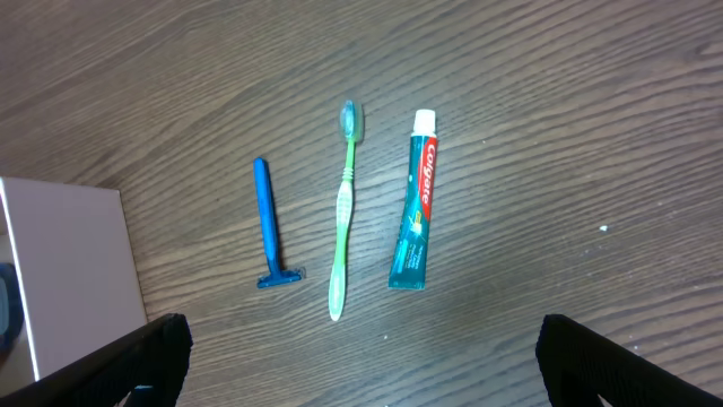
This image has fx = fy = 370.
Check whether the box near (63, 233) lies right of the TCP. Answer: nope
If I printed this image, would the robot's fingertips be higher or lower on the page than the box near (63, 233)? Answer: The robot's fingertips are lower in the image.
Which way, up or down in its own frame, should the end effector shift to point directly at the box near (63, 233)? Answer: To aim directly at the box near (63, 233), the end effector must shift, in its own frame, down.
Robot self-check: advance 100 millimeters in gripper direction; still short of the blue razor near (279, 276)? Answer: yep
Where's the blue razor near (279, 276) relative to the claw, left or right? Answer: Should be left.
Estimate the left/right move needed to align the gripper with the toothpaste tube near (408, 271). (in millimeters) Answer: Just about 39 millimeters to the right.
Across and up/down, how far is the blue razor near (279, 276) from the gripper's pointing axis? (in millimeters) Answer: Move 70 millimeters to the left and 120 millimeters down.
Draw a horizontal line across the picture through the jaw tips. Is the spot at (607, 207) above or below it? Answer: The spot at (607, 207) appears above the jaw tips in the picture.
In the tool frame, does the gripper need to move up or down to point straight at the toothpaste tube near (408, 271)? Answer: The gripper should go down.
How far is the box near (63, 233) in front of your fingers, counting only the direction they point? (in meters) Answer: Roughly 0.18 meters ahead of the tips.
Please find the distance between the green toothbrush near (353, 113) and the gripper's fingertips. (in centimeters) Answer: The gap is 24 centimeters.
